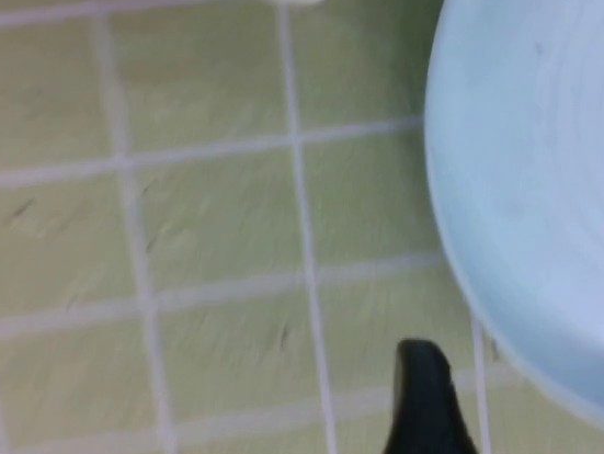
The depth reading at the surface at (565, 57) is 20 centimetres.
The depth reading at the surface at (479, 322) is 21 centimetres.
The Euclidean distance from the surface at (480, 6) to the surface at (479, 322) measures 10 centimetres.
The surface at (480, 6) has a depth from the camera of 20 centimetres.
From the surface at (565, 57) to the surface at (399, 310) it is 9 centimetres.
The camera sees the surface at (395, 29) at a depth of 20 centimetres.
